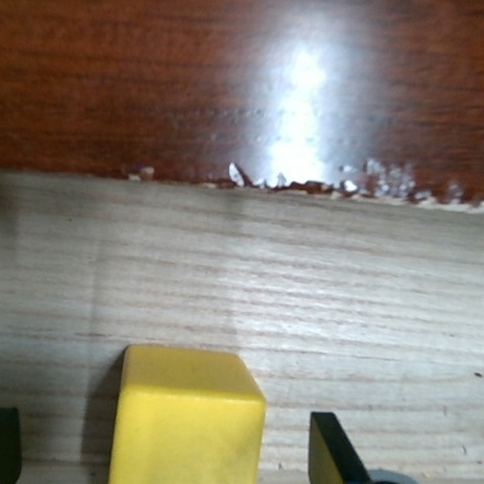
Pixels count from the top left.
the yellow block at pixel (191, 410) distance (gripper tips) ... 9 millimeters.
